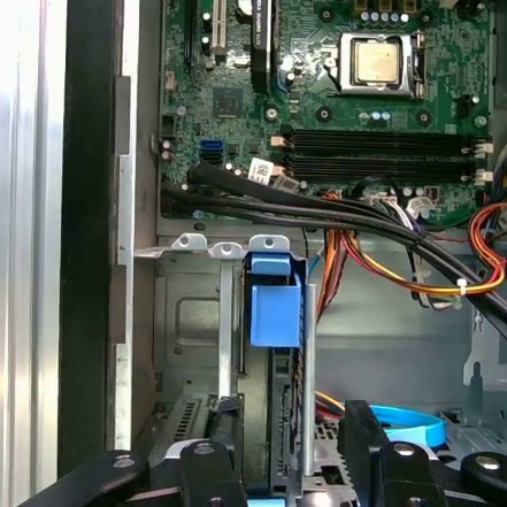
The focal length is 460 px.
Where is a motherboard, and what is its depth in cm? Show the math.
Position in the image: (320, 73)
Edges: (162, 84), (487, 90)
Apparent span = √((487 − 162)² + (90 − 84)²) = 325 px
Physical span ≈ 24.3 cm
Distance from the camera = focal length × physical span / apparent span = 460 × 24.3 / 325 = 34.4 cm
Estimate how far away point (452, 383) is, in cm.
35.5
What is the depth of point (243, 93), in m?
0.33
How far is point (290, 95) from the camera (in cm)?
33.4
